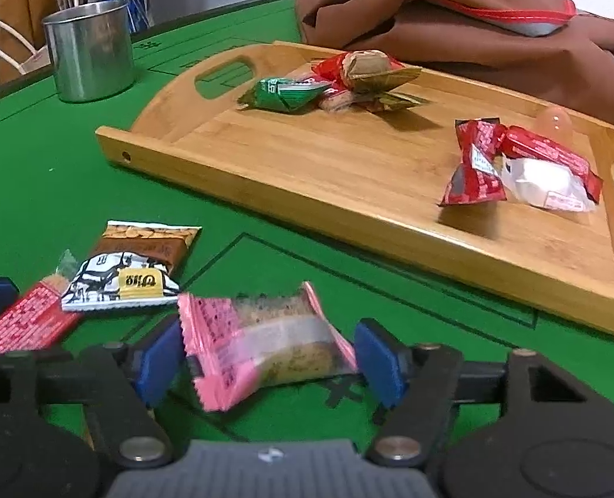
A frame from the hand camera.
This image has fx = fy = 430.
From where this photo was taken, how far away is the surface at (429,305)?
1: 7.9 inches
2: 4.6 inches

1

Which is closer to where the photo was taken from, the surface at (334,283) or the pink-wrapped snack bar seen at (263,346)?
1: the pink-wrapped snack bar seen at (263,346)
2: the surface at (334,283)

1

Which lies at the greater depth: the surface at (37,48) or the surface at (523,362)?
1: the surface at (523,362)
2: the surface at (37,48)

2

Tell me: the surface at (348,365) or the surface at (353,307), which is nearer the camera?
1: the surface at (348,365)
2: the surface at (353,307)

1

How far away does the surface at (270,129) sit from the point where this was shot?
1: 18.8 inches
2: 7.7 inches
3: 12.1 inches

3

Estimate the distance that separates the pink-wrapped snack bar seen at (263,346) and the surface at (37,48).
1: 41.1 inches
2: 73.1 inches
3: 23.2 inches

1

